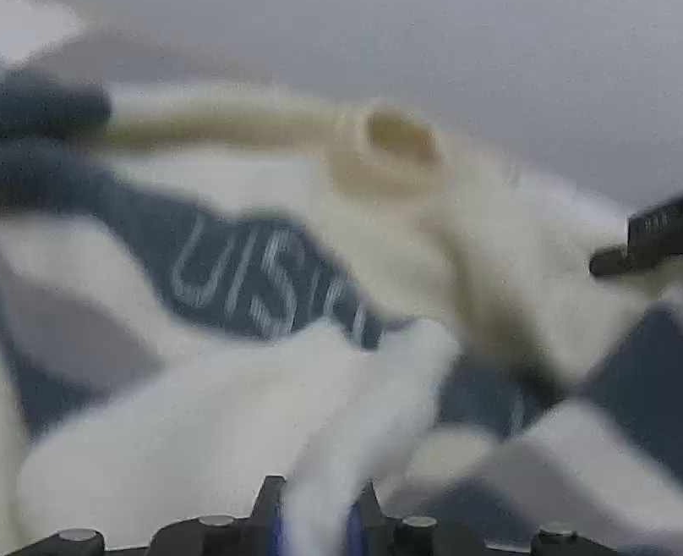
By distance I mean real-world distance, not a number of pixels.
How far is the spot at <156, 129> located from the spot at <225, 47>? ~28 inches
How far would I have to move to get from the spot at <53, 461> to the spot at <587, 146> in a straight line? That's roughly 45 inches.
How much is the distance from the spot at <522, 58> to the spot at <678, 109>? I'd say 13 inches.
Please compare the spot at <587, 146> and the spot at <330, 151> and say which is nearer to the camera. It looks like the spot at <330, 151> is nearer.
